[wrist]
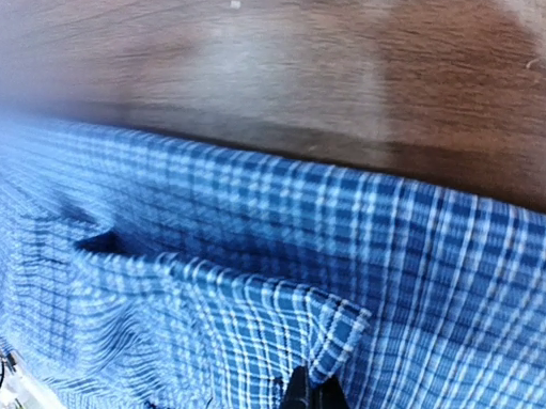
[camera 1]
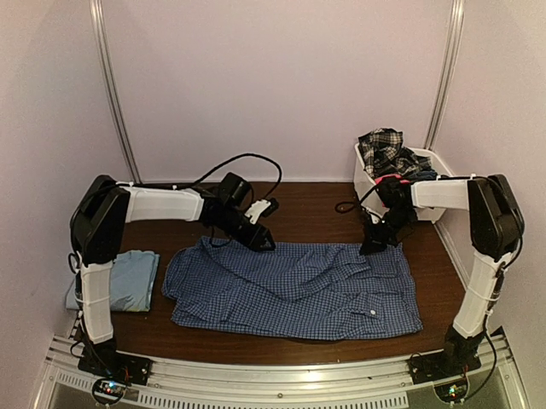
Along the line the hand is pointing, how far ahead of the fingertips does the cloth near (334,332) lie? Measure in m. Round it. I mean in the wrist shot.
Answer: 0.01m
